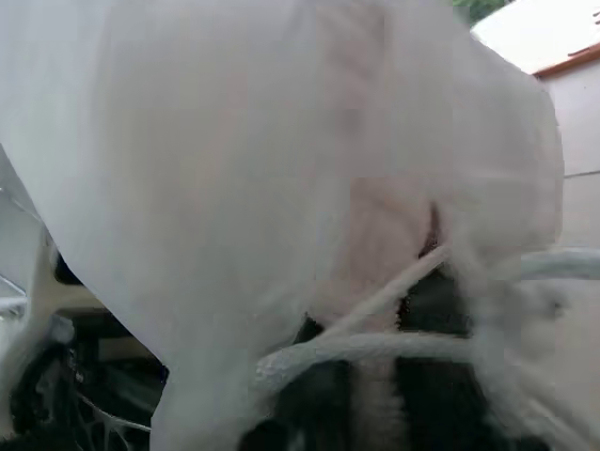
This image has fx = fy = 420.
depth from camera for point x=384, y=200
Roughly 2.9 inches.
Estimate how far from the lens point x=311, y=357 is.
Roughly 2.4 inches.
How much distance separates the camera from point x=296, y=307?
Roughly 2.8 inches.
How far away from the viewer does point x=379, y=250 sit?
Roughly 2.8 inches.
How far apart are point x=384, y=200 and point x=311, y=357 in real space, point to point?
Roughly 1.2 inches.
